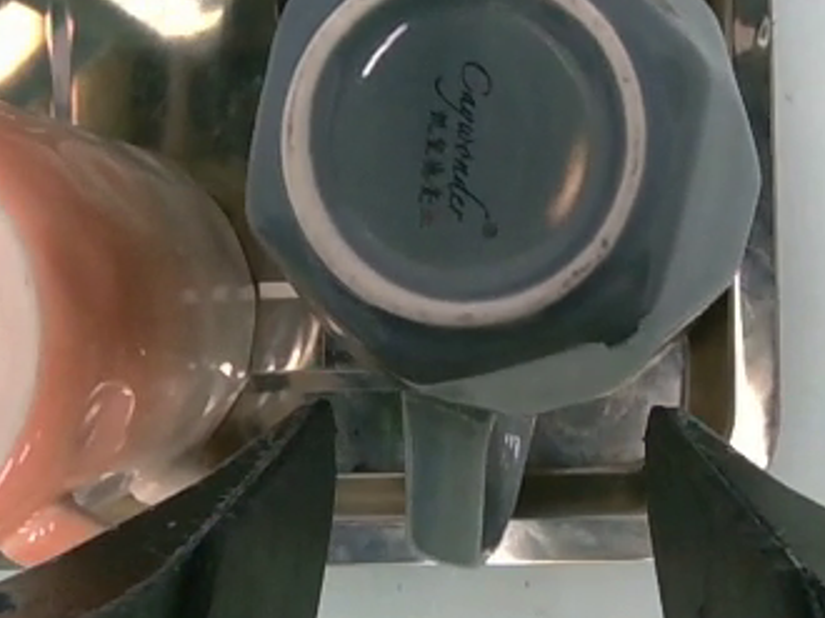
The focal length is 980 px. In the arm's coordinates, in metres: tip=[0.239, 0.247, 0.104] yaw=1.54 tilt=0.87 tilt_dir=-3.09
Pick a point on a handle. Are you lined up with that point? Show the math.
Handle: pixel (466, 451)
Spot straight below the gripper: (495, 423)
Gap right in the picture ~ -0.006 m
Gap up in the picture ~ -0.005 m
Picture right, in the arm's axes = (cos(yaw), sin(yaw)) = (cos(1.54), sin(1.54)) = (0.031, 1.000)
Picture up, in the arm's axes = (-sin(yaw), cos(yaw)) = (-1.000, 0.031)
Move = gap right * picture right + gap up * picture up = -0.006 * (0.031, 1.000) + (-0.005) * (-1.000, 0.031) = (0.005, -0.006) m
Target = tip + move = (0.239, 0.247) + (0.005, -0.006) = (0.244, 0.241) m
Length of the move = sqrt(0.005**2 + (-0.006)**2) = 0.008 m
Lined up (within 0.02 m)? 0.008 < 0.02, so yes
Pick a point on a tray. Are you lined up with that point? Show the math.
Tray: pixel (143, 46)
Spot straight below the gripper: (495, 423)
Gap right in the picture ~ -0.095 m
Gap up in the picture ~ 0.083 m
Picture right, in the arm's axes = (cos(yaw), sin(yaw)) = (cos(1.54), sin(1.54)) = (0.031, 1.000)
Picture up, in the arm's axes = (-sin(yaw), cos(yaw)) = (-1.000, 0.031)
Move = gap right * picture right + gap up * picture up = -0.095 * (0.031, 1.000) + 0.083 * (-1.000, 0.031) = (-0.086, -0.092) m
Target = tip + move = (0.239, 0.247) + (-0.086, -0.092) = (0.153, 0.155) m
Length of the move = sqrt((-0.086)**2 + (-0.092)**2) = 0.126 m
Lined up (within 0.02 m)? 0.126 >= 0.02, so no
